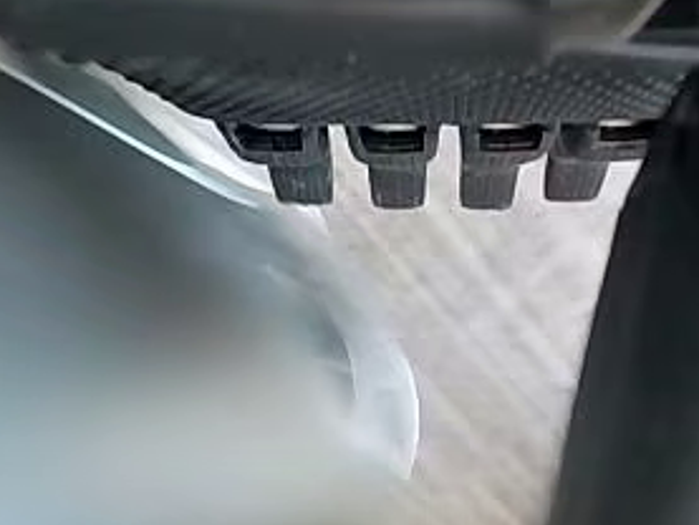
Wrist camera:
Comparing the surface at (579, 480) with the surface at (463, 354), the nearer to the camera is the surface at (579, 480).
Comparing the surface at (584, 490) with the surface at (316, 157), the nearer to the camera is the surface at (584, 490).
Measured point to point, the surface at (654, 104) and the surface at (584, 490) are 0.038 m apart.
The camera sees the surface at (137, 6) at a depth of 0.055 m.
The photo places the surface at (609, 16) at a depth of 0.052 m.
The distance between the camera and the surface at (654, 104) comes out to 0.067 m.
